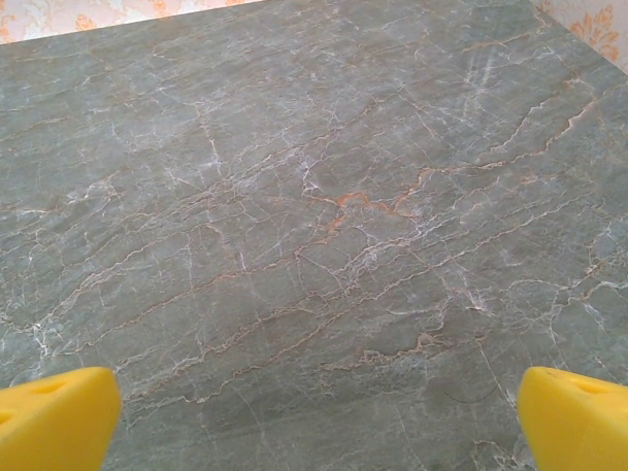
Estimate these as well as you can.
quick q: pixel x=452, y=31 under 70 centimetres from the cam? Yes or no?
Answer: Yes
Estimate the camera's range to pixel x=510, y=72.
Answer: 27.1 centimetres
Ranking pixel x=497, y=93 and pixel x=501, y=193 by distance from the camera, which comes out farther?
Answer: Pixel x=497, y=93
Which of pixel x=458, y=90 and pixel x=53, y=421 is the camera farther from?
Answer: Pixel x=458, y=90
